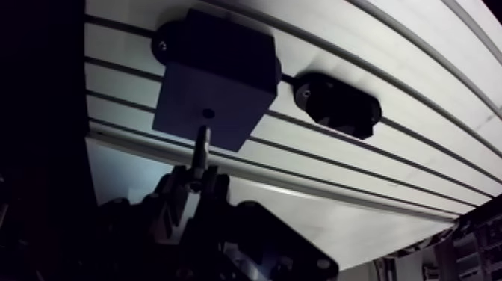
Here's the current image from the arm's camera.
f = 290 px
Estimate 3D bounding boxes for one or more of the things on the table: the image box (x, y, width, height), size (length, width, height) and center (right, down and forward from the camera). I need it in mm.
black plastic part: [293, 72, 89, 67]; [99, 35, 39]; [89, -33, 263] mm

